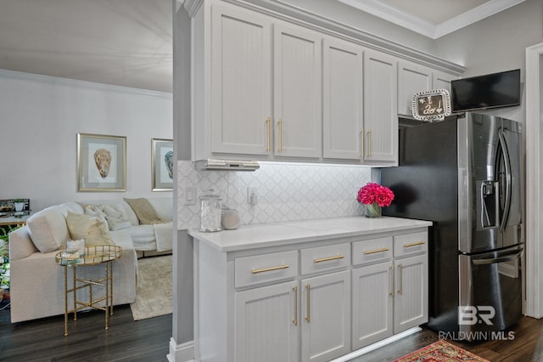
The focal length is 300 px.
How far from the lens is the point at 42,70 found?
463 centimetres

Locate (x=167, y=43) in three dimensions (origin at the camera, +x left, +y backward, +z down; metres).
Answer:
(1.29, -3.72, -1.70)

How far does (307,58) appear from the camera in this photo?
2307 millimetres

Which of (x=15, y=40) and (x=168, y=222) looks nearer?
(x=15, y=40)

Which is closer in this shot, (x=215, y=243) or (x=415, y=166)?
(x=215, y=243)

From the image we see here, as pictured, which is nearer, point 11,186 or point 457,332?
point 457,332

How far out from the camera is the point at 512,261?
2.58 meters

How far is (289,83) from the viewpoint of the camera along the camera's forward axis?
2.23 metres

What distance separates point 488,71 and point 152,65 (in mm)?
4281

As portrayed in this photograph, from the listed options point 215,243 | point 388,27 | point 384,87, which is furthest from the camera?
point 388,27

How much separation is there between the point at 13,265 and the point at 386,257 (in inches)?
129

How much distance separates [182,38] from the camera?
218 centimetres

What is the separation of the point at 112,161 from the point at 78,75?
1.50 metres

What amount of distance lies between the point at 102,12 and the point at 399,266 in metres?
3.68

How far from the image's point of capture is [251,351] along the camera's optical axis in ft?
5.65

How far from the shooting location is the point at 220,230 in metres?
2.12

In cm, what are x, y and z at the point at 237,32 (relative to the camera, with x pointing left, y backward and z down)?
(23, -202, -100)

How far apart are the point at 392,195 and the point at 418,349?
127 cm

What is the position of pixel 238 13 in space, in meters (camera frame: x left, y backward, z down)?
(0.22, -2.02, -1.13)

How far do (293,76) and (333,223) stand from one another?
3.99 feet

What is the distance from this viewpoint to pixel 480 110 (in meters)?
3.25

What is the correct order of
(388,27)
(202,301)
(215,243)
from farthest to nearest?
1. (388,27)
2. (202,301)
3. (215,243)

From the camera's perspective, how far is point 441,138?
254 centimetres
